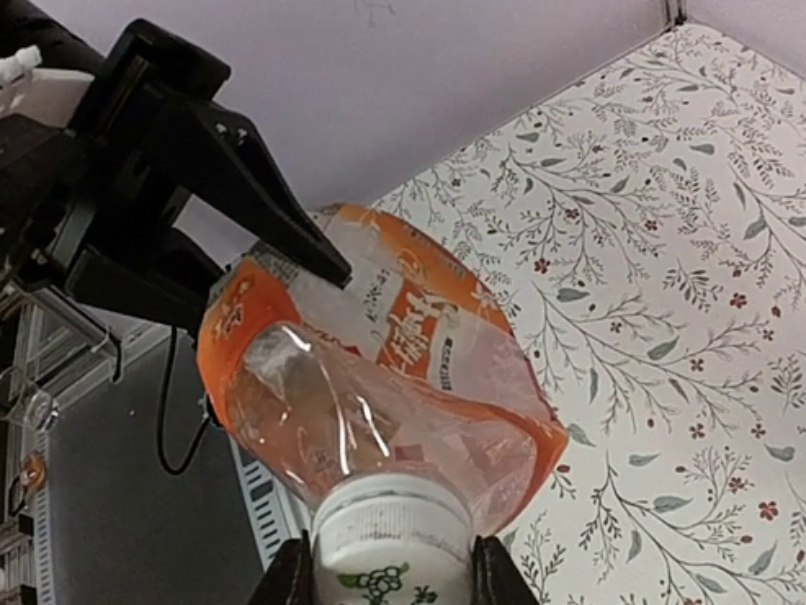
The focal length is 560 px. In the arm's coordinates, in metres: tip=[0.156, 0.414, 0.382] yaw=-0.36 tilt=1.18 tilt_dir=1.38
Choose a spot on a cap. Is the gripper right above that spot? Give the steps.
Cap: at (391, 532)
Going straight down, the gripper lands at: (392, 560)
Offset right in the picture: about 0.008 m
Offset up in the picture: about 0.001 m
Picture right, in the arm's axes = (cos(yaw), sin(yaw)) = (cos(-0.36), sin(-0.36)) = (0.936, -0.352)
Picture up, in the arm's axes = (-sin(yaw), cos(yaw)) = (0.352, 0.936)
Move = offset right * picture right + offset up * picture up = 0.008 * (0.936, -0.352) + 0.001 * (0.352, 0.936) = (0.008, -0.002) m
Target = tip + move = (0.156, 0.414) + (0.008, -0.002) = (0.164, 0.412) m
Distance to move = sqrt(0.008^2 + (-0.002)^2) = 0.008 m
Lined up (within 0.02 m)? 0.008 < 0.02, so yes
